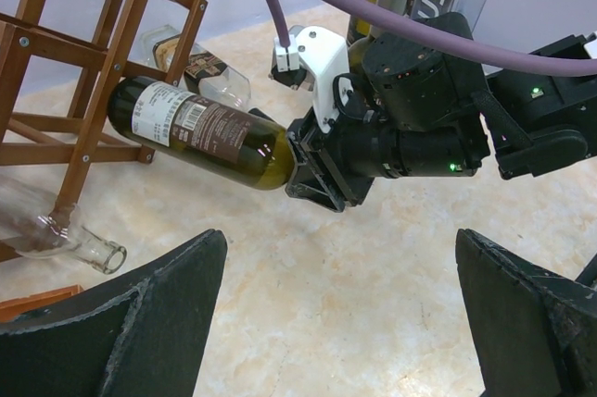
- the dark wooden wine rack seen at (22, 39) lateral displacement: Left 25.7 cm
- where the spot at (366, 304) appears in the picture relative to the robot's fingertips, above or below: Below
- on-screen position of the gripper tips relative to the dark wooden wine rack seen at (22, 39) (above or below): Below
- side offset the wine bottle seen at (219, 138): Left 12.0 cm
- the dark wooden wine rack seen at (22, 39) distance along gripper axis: 21.6 cm
